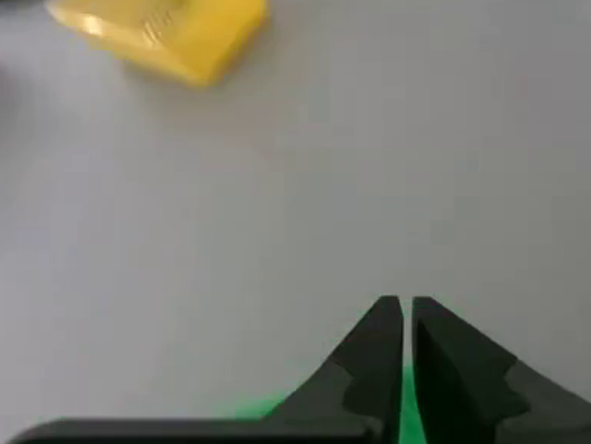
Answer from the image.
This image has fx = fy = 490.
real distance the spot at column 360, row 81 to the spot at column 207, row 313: 17.2 centimeters
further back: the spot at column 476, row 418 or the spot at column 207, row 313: the spot at column 207, row 313
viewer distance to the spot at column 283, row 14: 39.5 centimeters
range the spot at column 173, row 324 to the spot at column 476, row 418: 24.2 centimeters
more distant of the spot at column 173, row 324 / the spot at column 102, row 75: the spot at column 102, row 75
